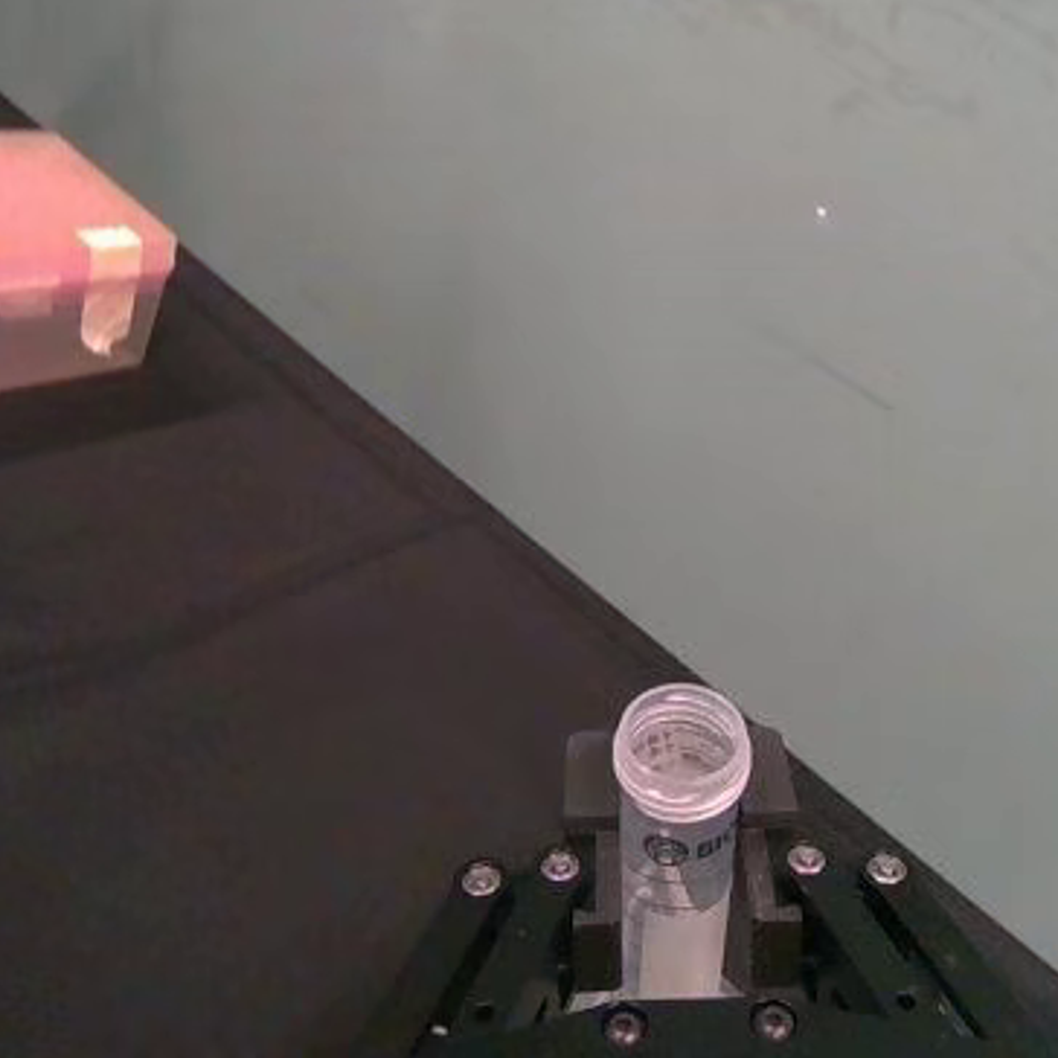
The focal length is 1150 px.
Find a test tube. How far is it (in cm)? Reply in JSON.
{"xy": [681, 742], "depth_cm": 15.0}
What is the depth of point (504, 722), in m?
0.348
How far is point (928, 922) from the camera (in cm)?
12.4
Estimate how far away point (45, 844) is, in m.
0.262
